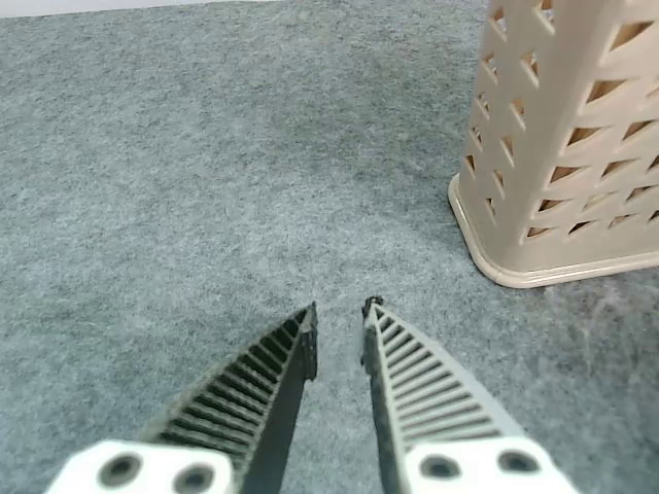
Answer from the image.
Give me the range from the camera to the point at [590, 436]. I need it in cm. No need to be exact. 16 centimeters
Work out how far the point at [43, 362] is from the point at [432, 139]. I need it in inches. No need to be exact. 9 inches
